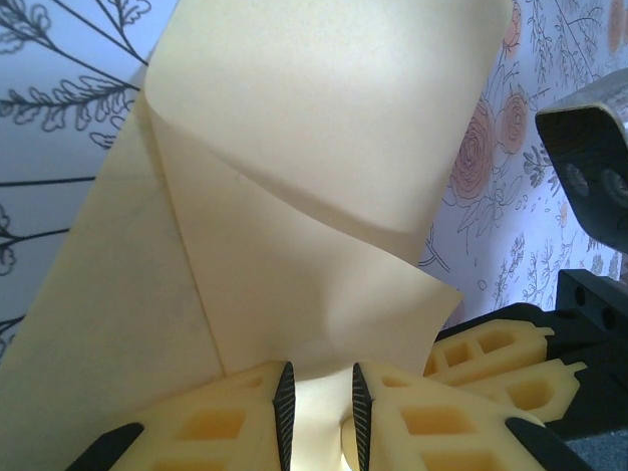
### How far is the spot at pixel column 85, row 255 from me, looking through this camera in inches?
2.5 in

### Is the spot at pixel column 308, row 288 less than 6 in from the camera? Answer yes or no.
yes

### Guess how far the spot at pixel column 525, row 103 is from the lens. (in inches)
7.0 in

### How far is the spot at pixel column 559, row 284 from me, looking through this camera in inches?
5.4 in

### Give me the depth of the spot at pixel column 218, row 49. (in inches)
2.9 in

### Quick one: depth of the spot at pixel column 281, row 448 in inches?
3.1 in

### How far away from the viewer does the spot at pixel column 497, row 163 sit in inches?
6.5 in

